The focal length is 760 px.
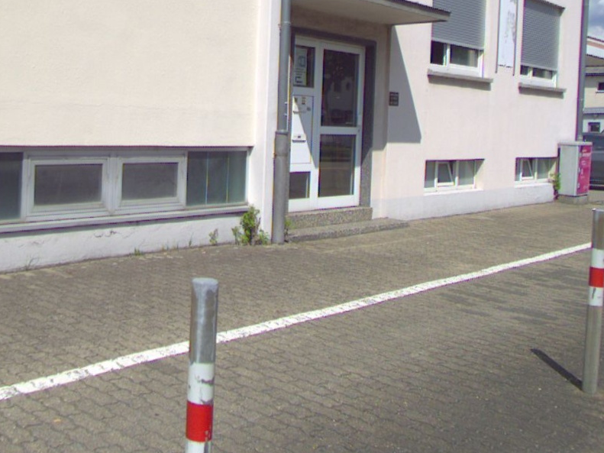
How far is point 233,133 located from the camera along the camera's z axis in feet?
26.4

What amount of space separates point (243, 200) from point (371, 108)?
2.77 m

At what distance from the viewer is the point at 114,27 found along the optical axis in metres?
6.56

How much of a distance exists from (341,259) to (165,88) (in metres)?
2.33

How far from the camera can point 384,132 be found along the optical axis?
10653mm

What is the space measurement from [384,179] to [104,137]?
4.99 meters

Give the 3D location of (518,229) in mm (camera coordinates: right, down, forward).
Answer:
(2739, -2, 10953)

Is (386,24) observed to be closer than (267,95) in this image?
No

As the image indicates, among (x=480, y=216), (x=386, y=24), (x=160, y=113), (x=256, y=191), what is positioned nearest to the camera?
(x=160, y=113)

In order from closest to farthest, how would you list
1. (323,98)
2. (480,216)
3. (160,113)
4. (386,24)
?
(160,113) < (323,98) < (386,24) < (480,216)

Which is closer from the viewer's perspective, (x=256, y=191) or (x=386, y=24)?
(x=256, y=191)

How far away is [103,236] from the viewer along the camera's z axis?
6.74 metres

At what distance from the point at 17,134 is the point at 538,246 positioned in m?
6.33

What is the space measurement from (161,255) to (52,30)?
229 centimetres

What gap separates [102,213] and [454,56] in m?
7.33

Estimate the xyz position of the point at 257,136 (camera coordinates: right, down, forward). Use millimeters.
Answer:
(-475, -937, 8359)

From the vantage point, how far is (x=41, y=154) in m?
6.15

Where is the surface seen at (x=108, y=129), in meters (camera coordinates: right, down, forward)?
(-1.73, -0.83, 6.66)

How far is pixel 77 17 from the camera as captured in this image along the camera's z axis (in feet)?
20.4

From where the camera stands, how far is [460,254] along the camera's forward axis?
343 inches

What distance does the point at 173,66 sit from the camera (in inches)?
286

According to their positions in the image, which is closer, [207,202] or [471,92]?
[207,202]

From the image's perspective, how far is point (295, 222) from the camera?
8691 mm
